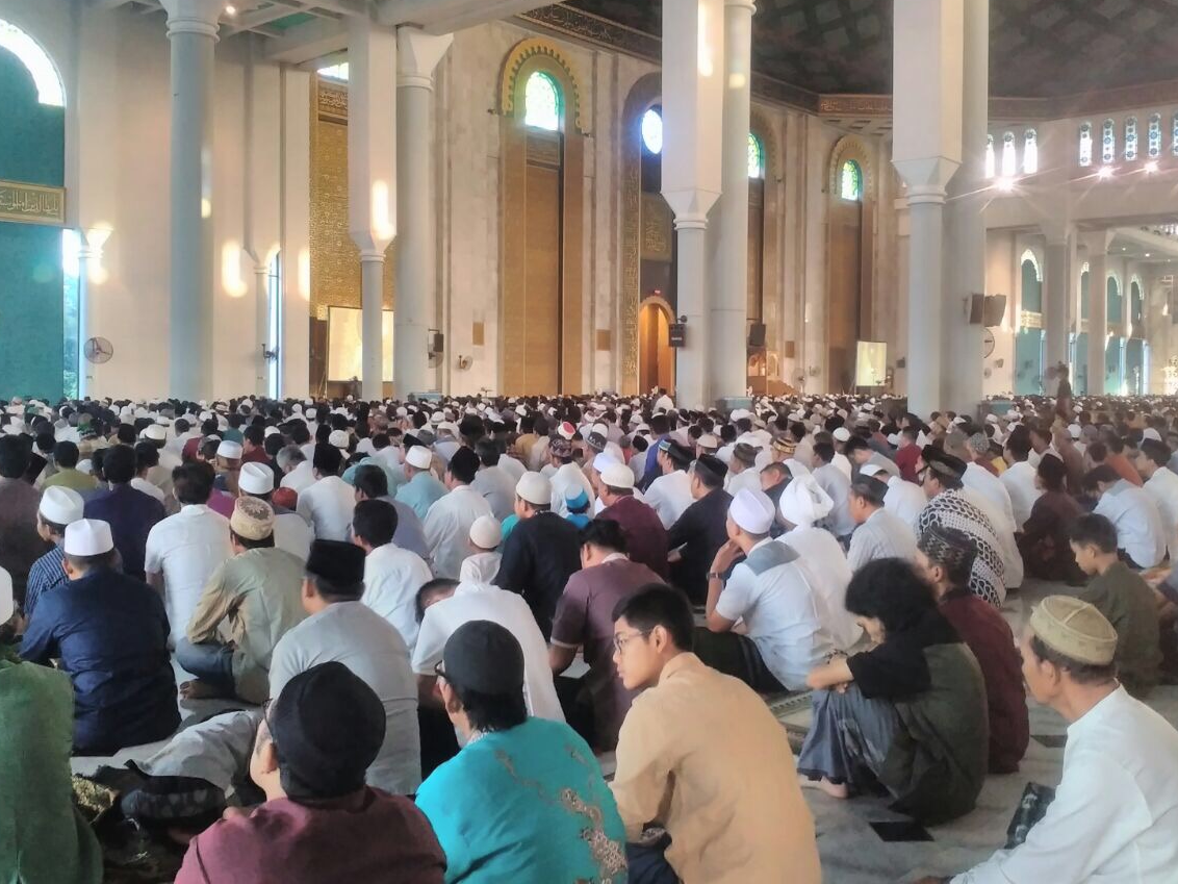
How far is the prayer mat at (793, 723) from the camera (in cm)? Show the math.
Endpoints: (794, 693), (794, 755)
Actual span ≈ 21.4 cm
Span in the image = 755 - 693 = 62 px
Focal length ≈ 1130 px
Depth = focal length · actual span / span in the image = 1130 · 21.4 / 62 = 390.0 cm
